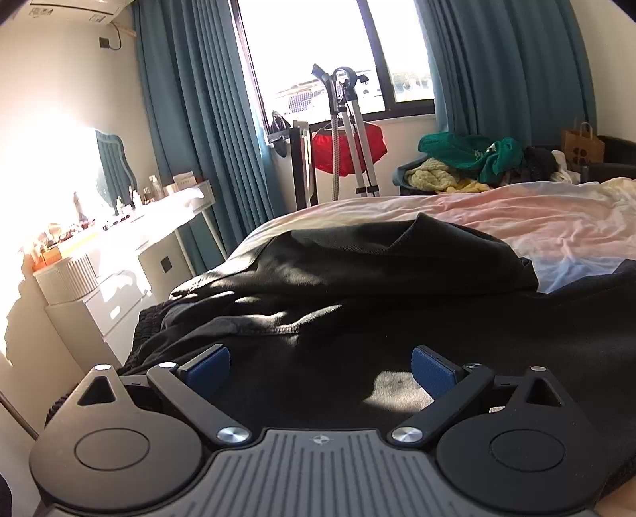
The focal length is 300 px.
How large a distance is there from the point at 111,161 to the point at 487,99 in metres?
2.248

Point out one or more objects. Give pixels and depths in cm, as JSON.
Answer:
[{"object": "black garment", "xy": [358, 286], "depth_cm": 28.6}, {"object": "white dresser", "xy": [119, 254], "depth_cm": 101.1}, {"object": "garment steamer", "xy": [350, 131], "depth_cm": 129.7}]

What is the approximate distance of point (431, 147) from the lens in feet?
4.873

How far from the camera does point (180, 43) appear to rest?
1.498 m

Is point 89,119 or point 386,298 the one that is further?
point 89,119

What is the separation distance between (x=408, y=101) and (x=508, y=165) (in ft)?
2.626

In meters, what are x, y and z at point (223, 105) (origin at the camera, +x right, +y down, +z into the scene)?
(-0.600, -0.979, 1.661)

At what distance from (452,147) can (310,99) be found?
3.313 ft

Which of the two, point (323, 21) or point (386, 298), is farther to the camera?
point (323, 21)

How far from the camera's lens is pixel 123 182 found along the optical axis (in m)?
1.461

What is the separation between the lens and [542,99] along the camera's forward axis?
52.12 inches

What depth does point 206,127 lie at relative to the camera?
1726 millimetres

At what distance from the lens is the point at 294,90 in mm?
1845

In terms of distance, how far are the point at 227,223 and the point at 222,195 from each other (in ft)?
0.647

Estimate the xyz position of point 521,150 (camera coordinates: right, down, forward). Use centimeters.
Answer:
(101.6, -56.1, 117.8)

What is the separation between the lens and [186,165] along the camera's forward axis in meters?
1.844

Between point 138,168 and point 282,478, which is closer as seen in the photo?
point 282,478

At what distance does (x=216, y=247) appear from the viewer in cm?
200.3
